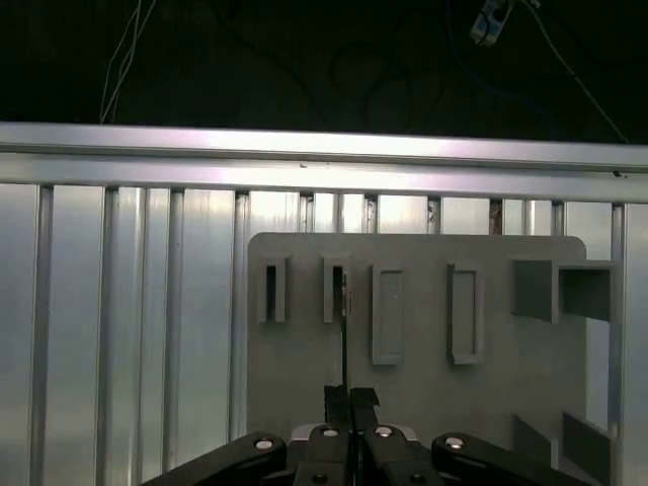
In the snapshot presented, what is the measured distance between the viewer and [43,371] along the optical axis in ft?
0.791

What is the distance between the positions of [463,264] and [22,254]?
26.5 cm

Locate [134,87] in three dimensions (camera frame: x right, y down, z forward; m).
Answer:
(-0.504, -0.433, 1.066)

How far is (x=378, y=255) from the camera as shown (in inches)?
9.49

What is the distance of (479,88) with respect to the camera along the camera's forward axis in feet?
3.573

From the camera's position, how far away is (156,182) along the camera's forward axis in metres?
0.246

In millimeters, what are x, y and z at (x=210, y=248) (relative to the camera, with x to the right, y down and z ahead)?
(-69, 0, 246)

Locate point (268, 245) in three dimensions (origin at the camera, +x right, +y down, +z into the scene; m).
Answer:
(-0.032, -0.002, 0.241)

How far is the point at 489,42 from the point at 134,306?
46.35 inches

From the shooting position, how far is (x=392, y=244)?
0.794 feet

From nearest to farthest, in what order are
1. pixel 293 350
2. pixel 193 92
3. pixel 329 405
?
1. pixel 329 405
2. pixel 293 350
3. pixel 193 92

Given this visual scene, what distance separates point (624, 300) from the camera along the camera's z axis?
0.832ft

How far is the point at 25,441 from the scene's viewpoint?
0.789 ft

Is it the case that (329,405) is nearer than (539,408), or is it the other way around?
(329,405)

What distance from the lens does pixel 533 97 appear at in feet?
3.589

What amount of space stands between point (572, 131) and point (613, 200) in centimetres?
102.4

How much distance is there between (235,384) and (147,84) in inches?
41.67

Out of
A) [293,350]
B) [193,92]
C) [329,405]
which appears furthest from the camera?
[193,92]

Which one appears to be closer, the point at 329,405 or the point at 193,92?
the point at 329,405

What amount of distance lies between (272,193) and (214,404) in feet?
0.440

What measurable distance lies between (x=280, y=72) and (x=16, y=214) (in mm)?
948

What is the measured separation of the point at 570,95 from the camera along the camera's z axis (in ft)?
3.602

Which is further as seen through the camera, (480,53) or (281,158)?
(480,53)
